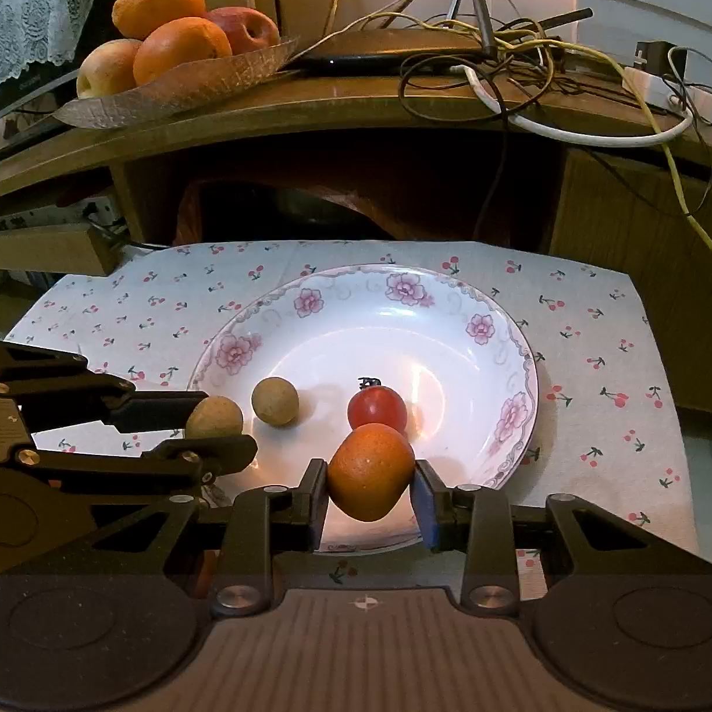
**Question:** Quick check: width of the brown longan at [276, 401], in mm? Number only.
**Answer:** 26

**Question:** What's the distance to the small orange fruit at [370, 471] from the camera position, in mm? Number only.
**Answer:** 127

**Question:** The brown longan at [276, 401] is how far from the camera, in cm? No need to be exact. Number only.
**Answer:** 22

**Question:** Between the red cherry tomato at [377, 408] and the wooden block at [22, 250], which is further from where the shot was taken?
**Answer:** wooden block

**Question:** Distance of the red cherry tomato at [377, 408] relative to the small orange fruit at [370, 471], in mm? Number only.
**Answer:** 75

